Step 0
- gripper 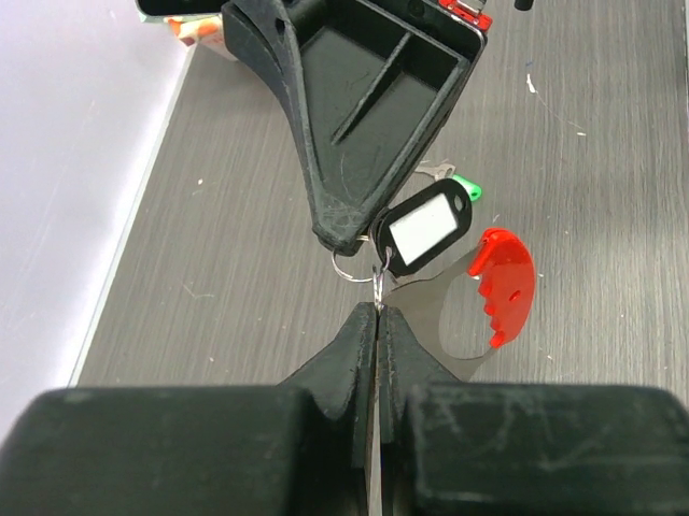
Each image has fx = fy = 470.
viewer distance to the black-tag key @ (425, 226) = 15.5 centimetres
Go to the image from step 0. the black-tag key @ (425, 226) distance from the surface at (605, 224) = 34.5 centimetres
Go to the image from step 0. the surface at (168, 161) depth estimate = 72.7 centimetres
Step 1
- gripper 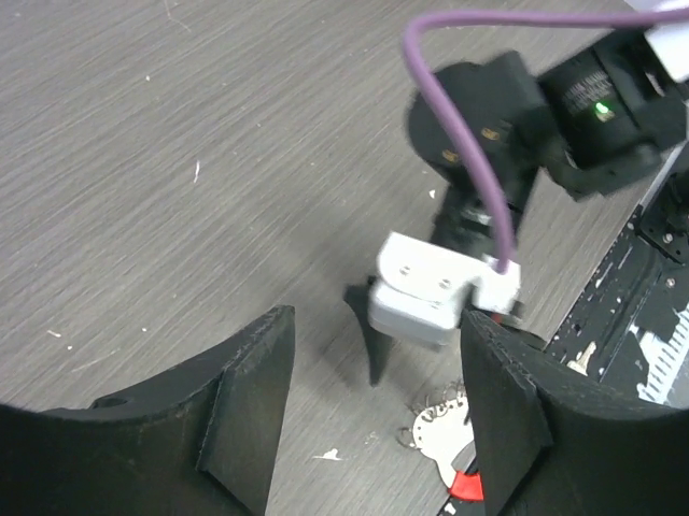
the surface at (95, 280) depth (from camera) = 41.5 centimetres
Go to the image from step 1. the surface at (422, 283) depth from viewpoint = 22.3 centimetres
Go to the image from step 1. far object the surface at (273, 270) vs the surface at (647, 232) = The surface at (647, 232)
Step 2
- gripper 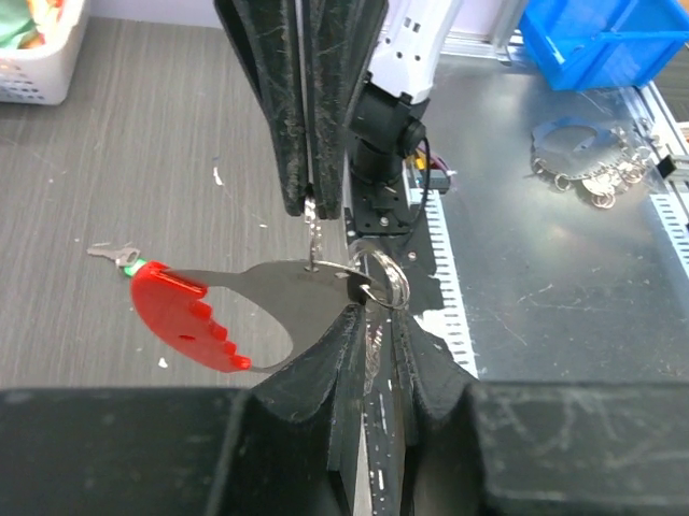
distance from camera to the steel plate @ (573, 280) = 56.6 centimetres
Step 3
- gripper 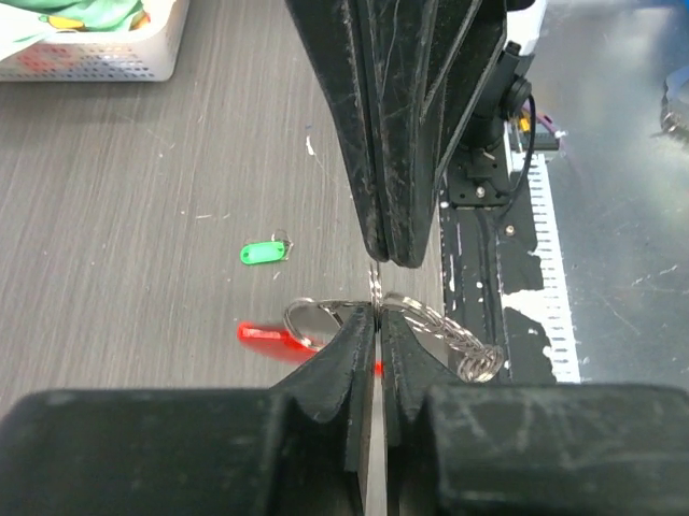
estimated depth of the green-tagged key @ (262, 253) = 51.1 centimetres
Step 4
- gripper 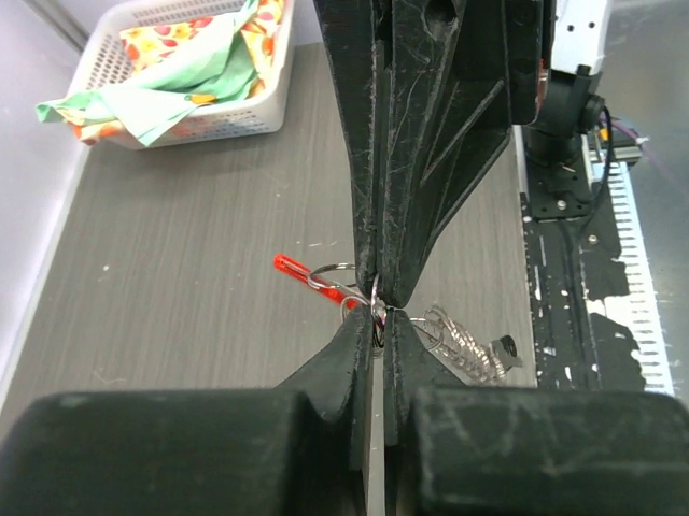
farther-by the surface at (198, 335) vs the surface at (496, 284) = 9.6 centimetres
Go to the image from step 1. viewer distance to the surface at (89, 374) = 38.6 centimetres
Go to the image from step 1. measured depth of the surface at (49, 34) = 50.4 centimetres
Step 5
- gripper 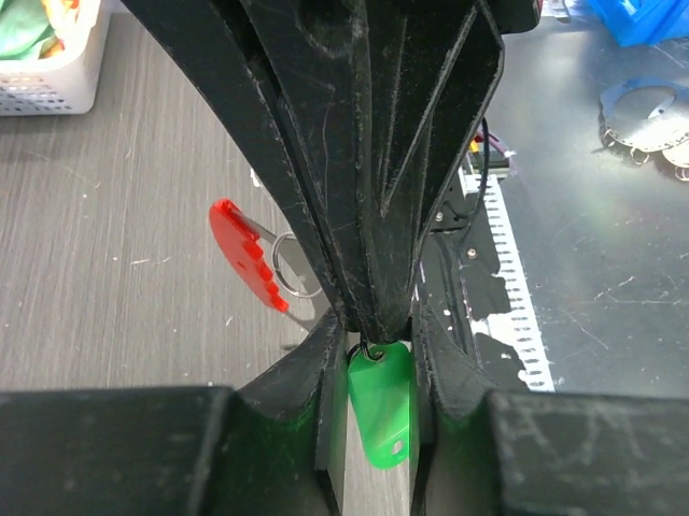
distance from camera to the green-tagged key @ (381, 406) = 13.4 centimetres
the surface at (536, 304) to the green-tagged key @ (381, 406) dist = 38.1 centimetres
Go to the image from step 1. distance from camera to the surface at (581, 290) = 48.2 centimetres
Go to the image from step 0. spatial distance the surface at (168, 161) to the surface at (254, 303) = 30.4 centimetres
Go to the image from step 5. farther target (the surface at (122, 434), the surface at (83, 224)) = The surface at (83, 224)
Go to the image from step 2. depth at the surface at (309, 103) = 10.8 centimetres
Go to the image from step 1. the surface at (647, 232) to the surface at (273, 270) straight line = 42.9 centimetres
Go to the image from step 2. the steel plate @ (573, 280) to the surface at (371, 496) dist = 35.7 centimetres
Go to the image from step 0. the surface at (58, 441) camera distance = 3.4 centimetres
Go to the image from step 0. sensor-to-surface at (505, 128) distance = 50.1 centimetres
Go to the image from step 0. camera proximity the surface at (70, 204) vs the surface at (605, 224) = The surface at (605, 224)
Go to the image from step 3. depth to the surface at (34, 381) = 48.1 centimetres
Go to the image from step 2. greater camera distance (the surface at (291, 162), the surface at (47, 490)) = The surface at (291, 162)
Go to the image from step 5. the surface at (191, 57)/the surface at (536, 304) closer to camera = The surface at (191, 57)
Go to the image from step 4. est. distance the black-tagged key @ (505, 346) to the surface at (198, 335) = 38.7 centimetres
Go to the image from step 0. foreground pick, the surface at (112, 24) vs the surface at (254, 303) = The surface at (254, 303)
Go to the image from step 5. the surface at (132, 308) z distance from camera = 46.5 centimetres
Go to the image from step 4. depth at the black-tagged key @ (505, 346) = 49.7 centimetres
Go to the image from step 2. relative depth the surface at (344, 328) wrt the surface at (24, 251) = -38.3 centimetres
